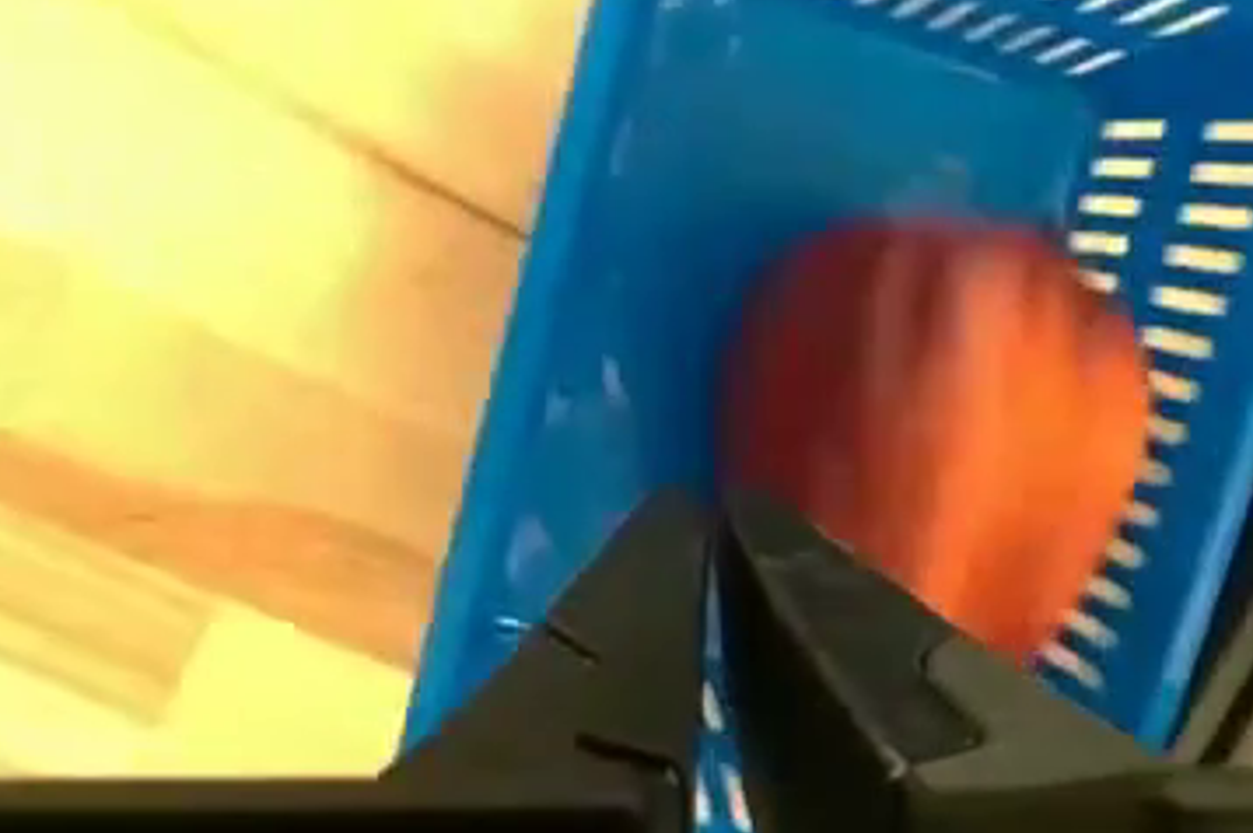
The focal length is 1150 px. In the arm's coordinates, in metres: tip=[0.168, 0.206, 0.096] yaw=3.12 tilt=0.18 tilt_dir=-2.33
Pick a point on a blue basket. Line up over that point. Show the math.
Blue basket: at (904, 29)
Where the gripper would land: (616, 338)
Offset right in the image ≈ 0.052 m
Offset up in the image ≈ 0.053 m
Image right, in the arm's axes = (cos(yaw), sin(yaw)) = (cos(3.12), sin(3.12)) = (-1.000, 0.022)
Image up, in the arm's axes = (-sin(yaw), cos(yaw)) = (-0.022, -1.000)
Move = offset right × image right + offset up × image up = 0.052 × (-1.000, 0.022) + 0.053 × (-0.022, -1.000) = (-0.053, -0.052) m
Goal = tip + move = (0.168, 0.206) + (-0.053, -0.052) = (0.115, 0.154) m
Length of the move = √((-0.053)² + (-0.052)²) = 0.074 m
Lined up to begin with (within 0.02 m)? 0.074 ≥ 0.02, so no
